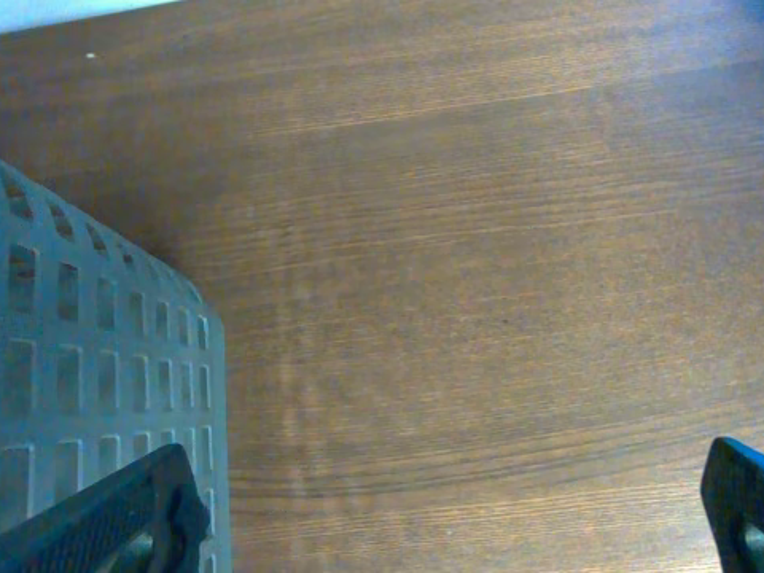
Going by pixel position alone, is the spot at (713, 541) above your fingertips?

No.

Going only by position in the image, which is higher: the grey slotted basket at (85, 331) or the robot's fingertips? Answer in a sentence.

The grey slotted basket at (85, 331) is higher in the image.

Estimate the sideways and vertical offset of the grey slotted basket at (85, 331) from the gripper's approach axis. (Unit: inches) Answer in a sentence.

The in-plane displacement from the gripper axis to the grey slotted basket at (85, 331) amounts to 6.1 in to the left and 1.6 in down.

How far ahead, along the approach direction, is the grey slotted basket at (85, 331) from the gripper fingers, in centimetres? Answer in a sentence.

Moving straight along its axis, the tool tip reaches the level of the grey slotted basket at (85, 331) after 11.6 cm.

